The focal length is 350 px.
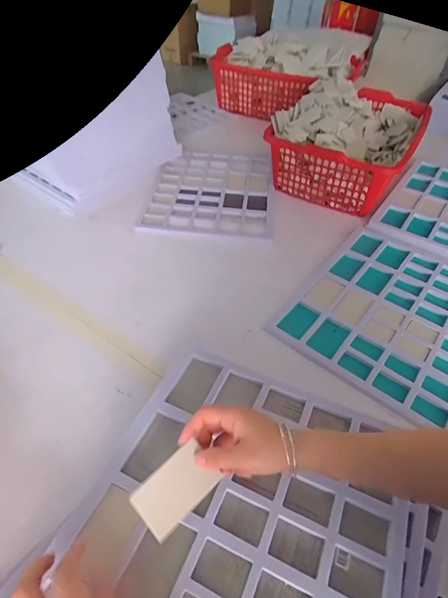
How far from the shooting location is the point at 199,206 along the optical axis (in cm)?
92.9

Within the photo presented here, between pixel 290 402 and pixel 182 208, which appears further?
pixel 182 208

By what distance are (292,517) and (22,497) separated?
35.8cm

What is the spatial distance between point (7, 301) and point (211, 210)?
50.9cm

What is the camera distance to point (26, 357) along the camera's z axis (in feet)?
2.120

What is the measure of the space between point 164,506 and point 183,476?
34 millimetres

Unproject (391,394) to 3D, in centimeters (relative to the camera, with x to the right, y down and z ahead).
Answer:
(27.3, 15.6, 57.6)

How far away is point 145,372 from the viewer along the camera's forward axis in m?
0.620

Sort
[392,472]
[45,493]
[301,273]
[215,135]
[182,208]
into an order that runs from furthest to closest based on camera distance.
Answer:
[215,135] → [182,208] → [301,273] → [45,493] → [392,472]

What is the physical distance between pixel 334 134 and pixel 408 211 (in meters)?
0.278

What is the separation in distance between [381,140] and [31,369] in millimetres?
1051

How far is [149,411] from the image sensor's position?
50.8 cm

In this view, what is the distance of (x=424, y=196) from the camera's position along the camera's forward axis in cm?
93.7

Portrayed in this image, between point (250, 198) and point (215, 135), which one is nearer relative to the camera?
point (250, 198)

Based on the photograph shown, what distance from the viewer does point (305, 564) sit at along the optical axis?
0.384 m

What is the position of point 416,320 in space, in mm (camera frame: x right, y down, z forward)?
(372, 42, 681)

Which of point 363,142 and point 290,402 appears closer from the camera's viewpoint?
point 290,402

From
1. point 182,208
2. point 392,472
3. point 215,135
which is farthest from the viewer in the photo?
point 215,135

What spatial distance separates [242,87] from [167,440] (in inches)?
47.92

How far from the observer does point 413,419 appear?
54.8 cm

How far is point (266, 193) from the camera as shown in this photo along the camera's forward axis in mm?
978

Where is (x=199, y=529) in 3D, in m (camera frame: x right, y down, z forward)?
(-0.027, 0.260, 0.398)

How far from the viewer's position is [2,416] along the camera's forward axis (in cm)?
56.7
